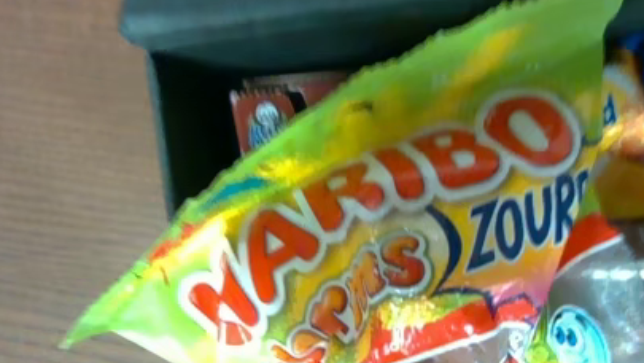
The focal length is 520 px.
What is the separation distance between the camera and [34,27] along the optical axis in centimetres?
21.6

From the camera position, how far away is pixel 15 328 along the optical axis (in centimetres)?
23.0

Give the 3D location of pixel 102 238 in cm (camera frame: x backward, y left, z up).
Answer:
(-22.0, 8.9, -2.3)

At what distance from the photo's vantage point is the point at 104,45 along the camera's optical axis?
21.2 centimetres

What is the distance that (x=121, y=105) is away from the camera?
0.213 m

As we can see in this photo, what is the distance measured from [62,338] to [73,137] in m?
0.085

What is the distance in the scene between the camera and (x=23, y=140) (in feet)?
0.726

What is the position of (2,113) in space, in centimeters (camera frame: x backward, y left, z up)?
(-22.2, 12.7, 2.7)

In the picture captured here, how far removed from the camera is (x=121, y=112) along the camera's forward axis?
0.214 metres

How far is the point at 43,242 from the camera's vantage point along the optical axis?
0.735 feet

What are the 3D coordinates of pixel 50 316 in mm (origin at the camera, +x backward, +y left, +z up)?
(-227, 114, -57)

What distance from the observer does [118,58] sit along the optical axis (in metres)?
0.212

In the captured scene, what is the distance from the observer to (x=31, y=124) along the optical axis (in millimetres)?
220
